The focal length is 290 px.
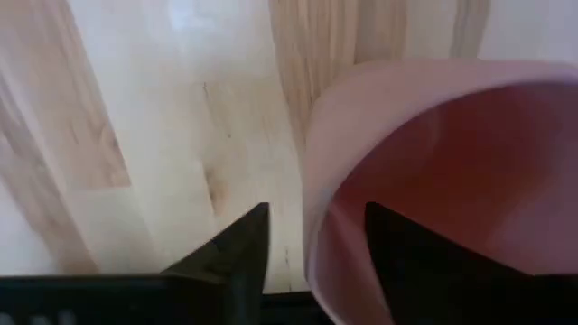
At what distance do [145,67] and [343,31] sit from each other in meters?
0.083

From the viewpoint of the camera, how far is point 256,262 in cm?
7.8

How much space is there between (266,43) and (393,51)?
5.4cm

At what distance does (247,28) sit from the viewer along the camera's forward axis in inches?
4.57

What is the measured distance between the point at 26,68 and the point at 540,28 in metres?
0.218

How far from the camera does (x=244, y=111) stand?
0.427 feet

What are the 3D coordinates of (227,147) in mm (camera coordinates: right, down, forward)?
(-31, -8, 140)

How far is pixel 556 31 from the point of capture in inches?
4.93

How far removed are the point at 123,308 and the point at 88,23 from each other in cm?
12.3

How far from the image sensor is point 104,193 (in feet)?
0.492

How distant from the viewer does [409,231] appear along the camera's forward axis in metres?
0.079

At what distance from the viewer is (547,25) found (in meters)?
0.124

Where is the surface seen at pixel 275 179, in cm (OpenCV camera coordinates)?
(-0.8, 0.7, 14.7)

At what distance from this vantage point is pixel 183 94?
126 mm

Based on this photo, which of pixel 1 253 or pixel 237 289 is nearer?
pixel 237 289

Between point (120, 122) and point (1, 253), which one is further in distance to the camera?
point (1, 253)

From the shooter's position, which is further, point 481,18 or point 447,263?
point 481,18
